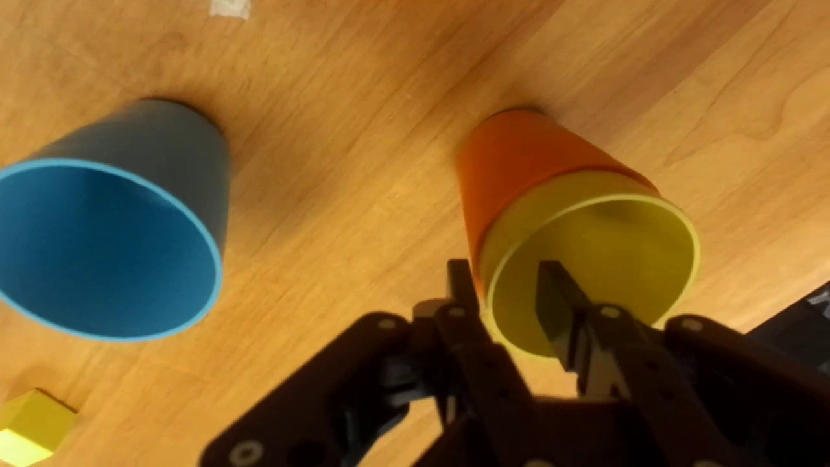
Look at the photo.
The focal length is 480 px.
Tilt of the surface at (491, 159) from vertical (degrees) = 8
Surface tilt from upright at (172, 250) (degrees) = 4
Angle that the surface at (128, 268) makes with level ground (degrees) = 86
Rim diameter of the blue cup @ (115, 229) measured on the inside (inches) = 2.8
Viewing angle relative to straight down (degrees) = 36
